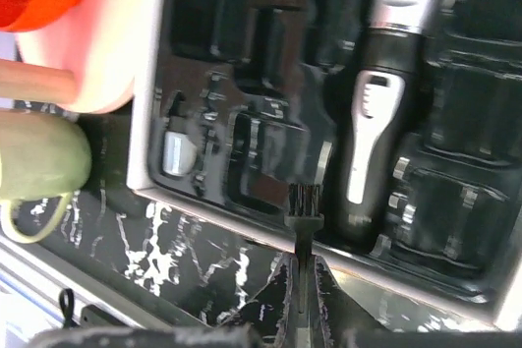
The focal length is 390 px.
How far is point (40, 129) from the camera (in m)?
0.353
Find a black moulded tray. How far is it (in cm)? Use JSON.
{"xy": [259, 53], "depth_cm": 26.8}
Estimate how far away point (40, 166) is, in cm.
35.0
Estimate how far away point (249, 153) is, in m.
0.257
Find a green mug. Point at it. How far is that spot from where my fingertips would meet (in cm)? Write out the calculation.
Where the fingertips would meet: at (305, 264), depth ~ 14.9 cm
Green mug: at (40, 155), depth ~ 34.8 cm
Ahead = object depth - fingertip depth = 34.8 - 14.9 = 19.9 cm
Right of the fingertips ~ -24.4 cm
Down from the fingertips ~ -7.3 cm
Straight-line distance = sqrt(ahead**2 + right**2 + down**2) = sqrt(19.9**2 + (-24.4)**2 + (-7.3)**2) = 32.3 cm
